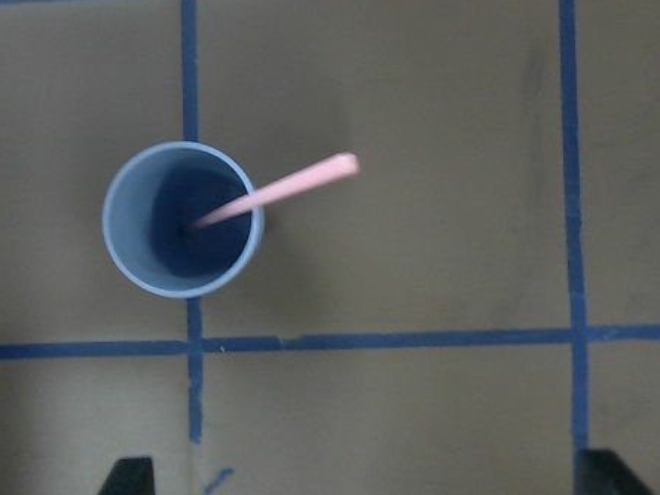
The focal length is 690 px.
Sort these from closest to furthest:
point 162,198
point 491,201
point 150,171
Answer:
1. point 150,171
2. point 162,198
3. point 491,201

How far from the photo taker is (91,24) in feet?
1.449

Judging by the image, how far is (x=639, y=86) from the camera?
16.85 inches

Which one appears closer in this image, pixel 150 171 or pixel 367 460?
pixel 150 171

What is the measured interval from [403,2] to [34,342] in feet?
1.072

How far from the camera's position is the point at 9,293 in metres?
0.452

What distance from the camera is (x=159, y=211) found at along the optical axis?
409mm

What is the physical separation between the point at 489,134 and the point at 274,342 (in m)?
0.191

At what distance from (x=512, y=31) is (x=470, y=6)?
31 mm

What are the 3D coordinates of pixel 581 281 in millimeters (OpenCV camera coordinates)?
(157, 21, 435)

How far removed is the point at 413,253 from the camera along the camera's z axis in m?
0.439

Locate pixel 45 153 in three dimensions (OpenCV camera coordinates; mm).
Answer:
(-188, -62, 447)

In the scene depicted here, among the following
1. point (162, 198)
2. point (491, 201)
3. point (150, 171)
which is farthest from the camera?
point (491, 201)

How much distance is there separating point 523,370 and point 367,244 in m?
0.126

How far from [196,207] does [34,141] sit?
4.63 inches

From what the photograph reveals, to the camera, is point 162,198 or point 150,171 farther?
point 162,198

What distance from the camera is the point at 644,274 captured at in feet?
1.420

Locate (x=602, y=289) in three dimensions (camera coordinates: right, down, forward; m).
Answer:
(0.170, 0.026, 0.434)

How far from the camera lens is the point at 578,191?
432mm

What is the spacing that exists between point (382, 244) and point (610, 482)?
12.20 inches

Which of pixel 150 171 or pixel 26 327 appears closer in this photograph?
pixel 150 171

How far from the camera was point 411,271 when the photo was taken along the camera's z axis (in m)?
0.439

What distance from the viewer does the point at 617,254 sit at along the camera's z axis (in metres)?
0.433
